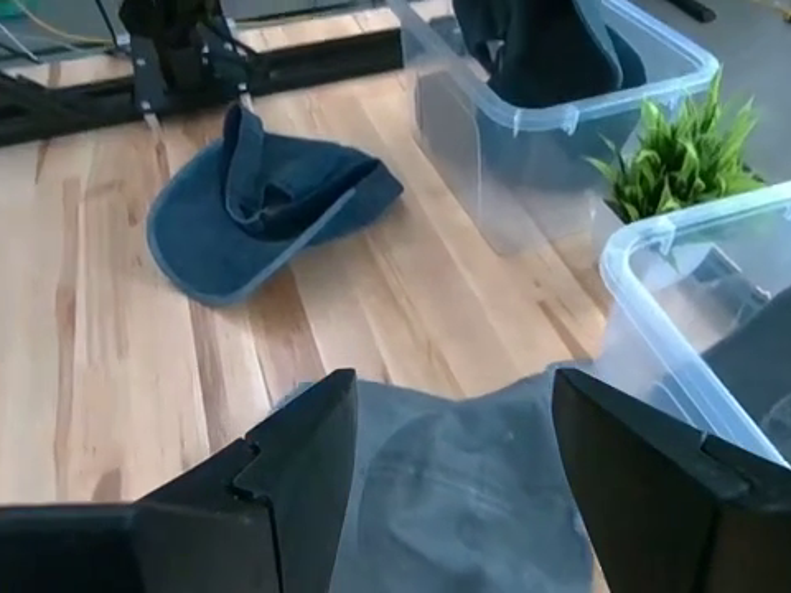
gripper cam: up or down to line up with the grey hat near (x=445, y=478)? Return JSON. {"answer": "down"}
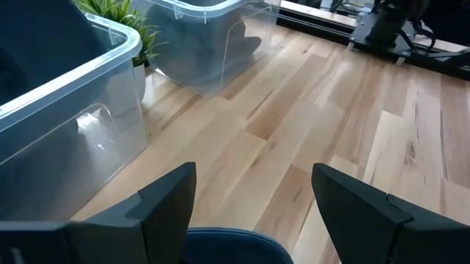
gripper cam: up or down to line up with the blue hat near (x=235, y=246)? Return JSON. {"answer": "down"}
